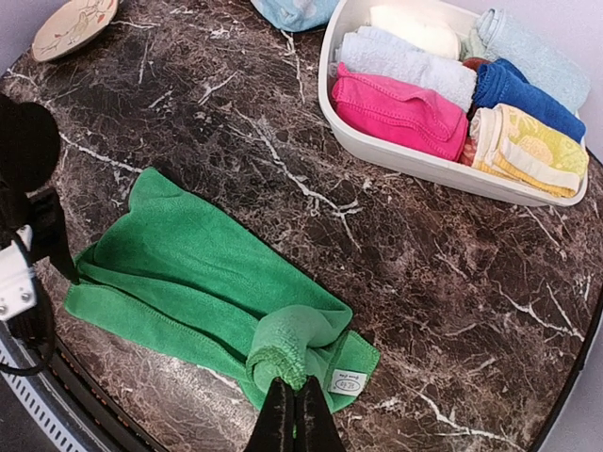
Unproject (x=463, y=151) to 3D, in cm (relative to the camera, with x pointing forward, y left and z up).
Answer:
(33.2, -19.7, 8.8)

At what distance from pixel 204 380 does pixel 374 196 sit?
0.897ft

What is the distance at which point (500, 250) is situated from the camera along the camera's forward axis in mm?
340

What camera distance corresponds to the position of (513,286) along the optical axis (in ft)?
1.08

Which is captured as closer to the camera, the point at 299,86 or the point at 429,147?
the point at 429,147

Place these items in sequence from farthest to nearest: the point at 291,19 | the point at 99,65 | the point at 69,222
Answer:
the point at 99,65, the point at 291,19, the point at 69,222

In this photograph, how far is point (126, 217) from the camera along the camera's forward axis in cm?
32.5

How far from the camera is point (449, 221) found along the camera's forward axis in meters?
0.35

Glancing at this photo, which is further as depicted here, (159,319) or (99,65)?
(99,65)

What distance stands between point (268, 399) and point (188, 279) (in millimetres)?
268

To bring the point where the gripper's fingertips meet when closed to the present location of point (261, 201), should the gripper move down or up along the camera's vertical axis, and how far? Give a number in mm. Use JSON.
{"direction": "up", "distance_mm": 80}

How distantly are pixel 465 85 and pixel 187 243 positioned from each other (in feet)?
1.21

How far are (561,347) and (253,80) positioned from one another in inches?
21.61

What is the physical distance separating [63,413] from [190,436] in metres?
0.17

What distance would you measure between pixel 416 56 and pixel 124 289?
0.43m

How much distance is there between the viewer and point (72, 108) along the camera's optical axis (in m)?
0.39

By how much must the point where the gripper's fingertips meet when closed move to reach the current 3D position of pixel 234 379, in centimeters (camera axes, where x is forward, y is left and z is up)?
(21.0, 6.1, -10.5)

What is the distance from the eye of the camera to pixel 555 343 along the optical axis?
30.8 cm

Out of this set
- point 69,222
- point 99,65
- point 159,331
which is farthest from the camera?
point 99,65

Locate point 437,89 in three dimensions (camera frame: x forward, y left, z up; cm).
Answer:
(33.5, -17.3, 16.3)

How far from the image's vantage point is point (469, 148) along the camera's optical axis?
32.5cm

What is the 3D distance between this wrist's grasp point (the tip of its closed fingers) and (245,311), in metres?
0.23

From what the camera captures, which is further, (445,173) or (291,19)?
(291,19)

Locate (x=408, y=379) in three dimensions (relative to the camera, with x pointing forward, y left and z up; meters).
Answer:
(0.304, -0.124, -0.162)

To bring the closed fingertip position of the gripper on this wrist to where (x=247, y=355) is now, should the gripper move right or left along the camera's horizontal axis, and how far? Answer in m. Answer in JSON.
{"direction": "left", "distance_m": 0.046}

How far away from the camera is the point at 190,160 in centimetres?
36.7

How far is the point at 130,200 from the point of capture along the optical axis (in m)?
0.34
